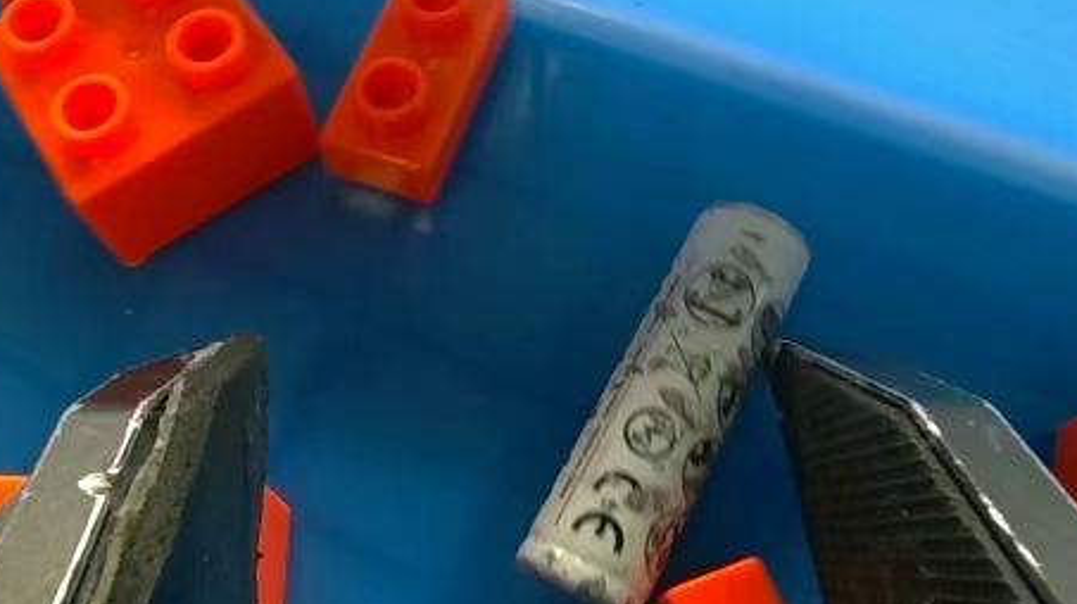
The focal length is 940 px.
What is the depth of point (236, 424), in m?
0.085
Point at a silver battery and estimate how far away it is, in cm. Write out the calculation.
Pixel: (664, 410)
Endpoints: (577, 590), (767, 209)
Apparent span = √((767 − 577)² + (590 − 209)²) = 426 px
True span ≈ 4.7 cm
Distance = focal length × true span ÷ apparent span = 940 × 4.7 ÷ 426 = 10.4 cm
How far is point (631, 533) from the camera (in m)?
0.096
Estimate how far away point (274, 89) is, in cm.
11.3
